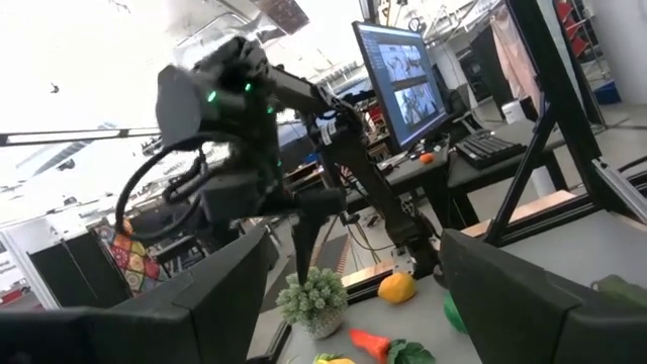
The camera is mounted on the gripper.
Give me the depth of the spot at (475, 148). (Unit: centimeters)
~118.9 cm.
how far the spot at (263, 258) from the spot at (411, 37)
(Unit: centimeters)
~148.0 cm.
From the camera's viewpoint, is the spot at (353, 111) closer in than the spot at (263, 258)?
Nope.
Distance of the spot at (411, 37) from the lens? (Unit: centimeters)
~137.5 cm.
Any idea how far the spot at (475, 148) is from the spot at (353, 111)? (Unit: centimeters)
~81.3 cm.
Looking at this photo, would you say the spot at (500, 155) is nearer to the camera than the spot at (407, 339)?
Nope.
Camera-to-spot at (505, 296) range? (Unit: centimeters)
~7.3 cm.
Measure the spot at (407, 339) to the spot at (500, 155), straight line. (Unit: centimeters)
~69.9 cm.
